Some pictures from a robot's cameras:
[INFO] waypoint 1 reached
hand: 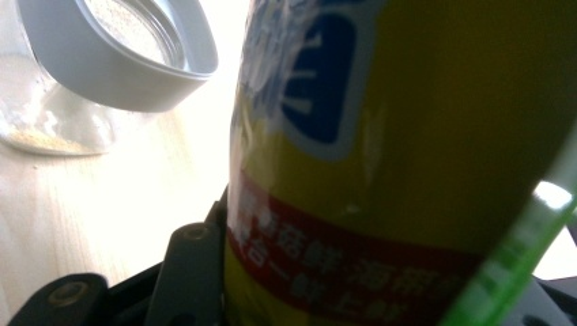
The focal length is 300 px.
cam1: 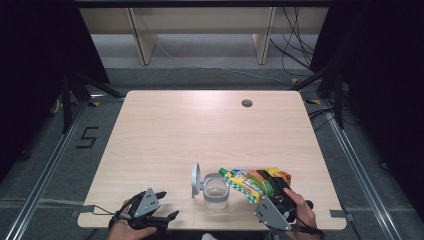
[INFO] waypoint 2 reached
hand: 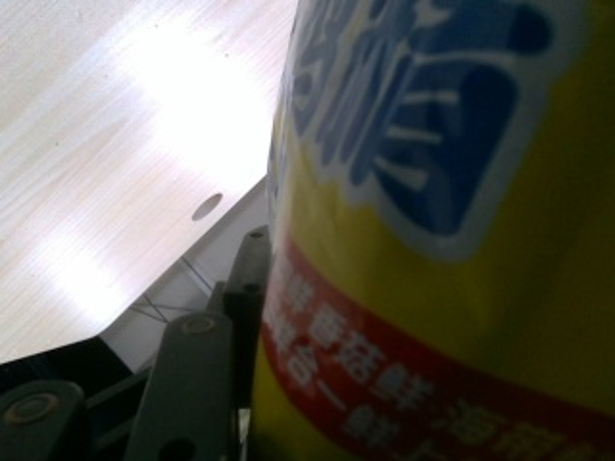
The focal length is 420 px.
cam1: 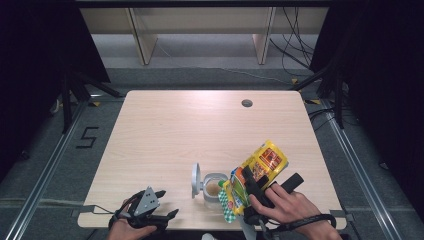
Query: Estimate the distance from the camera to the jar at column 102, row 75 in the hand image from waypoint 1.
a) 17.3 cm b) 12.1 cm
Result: b
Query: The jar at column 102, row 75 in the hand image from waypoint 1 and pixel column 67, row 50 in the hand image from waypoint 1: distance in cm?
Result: 1.4 cm
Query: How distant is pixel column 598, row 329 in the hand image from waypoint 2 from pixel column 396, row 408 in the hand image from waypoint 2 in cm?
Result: 2.5 cm
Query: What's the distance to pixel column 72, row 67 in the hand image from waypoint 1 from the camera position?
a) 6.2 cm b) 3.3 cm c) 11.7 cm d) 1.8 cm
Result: c
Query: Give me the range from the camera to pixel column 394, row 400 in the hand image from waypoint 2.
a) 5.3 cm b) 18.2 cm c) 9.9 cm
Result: a
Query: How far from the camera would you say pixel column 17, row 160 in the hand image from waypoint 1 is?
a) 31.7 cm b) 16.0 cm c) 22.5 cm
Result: b
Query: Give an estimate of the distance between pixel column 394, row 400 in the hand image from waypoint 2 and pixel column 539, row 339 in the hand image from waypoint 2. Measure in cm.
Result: 1.9 cm
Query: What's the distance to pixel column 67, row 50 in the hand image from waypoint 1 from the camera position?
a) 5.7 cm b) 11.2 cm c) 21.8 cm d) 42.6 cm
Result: b
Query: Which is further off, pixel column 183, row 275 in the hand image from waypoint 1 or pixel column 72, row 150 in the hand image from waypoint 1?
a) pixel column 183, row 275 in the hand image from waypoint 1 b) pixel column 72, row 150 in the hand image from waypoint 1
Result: b
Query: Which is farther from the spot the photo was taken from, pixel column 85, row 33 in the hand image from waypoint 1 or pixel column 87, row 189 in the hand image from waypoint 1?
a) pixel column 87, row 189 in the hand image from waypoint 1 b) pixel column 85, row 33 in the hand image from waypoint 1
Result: a
